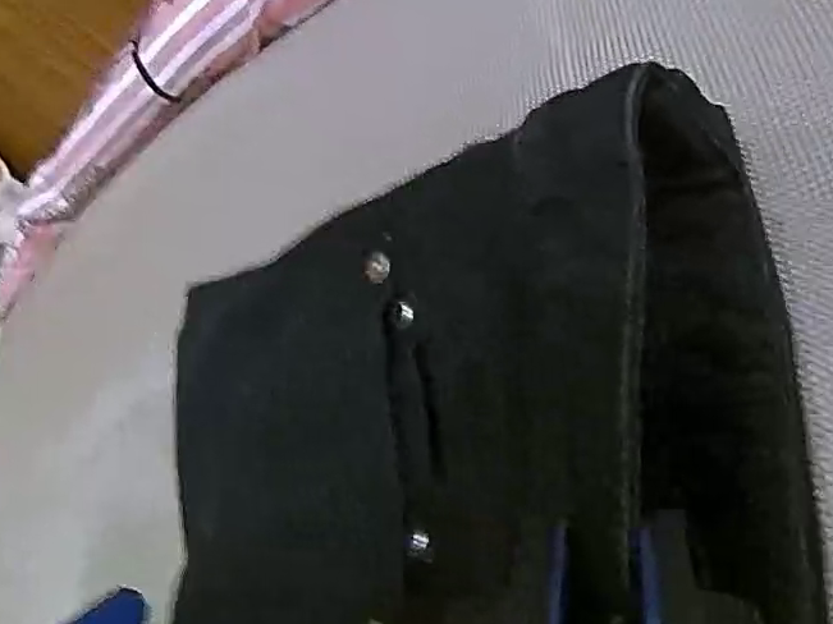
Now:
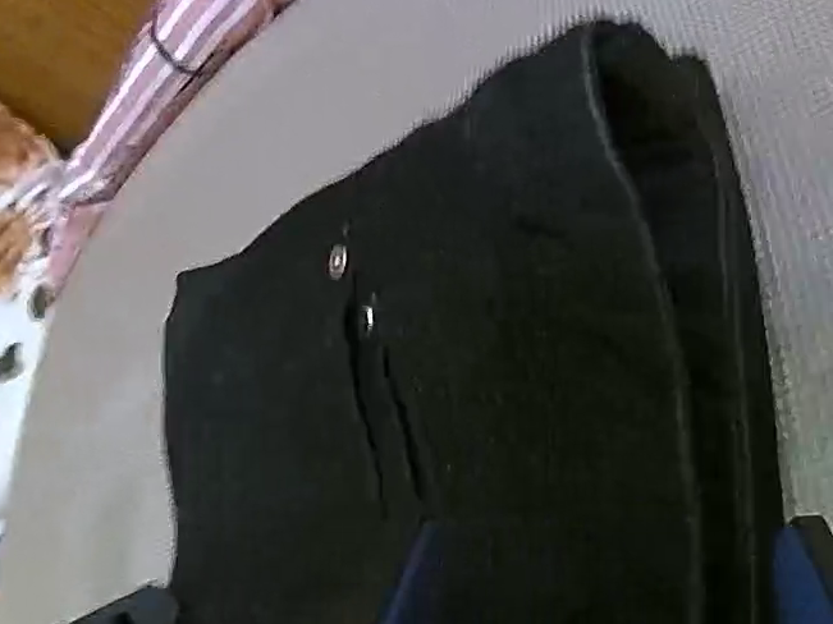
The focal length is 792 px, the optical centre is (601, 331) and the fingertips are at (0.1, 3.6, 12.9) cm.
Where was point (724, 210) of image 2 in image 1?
[753, 234]
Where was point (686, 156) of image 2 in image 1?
[720, 186]
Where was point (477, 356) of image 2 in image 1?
[514, 367]
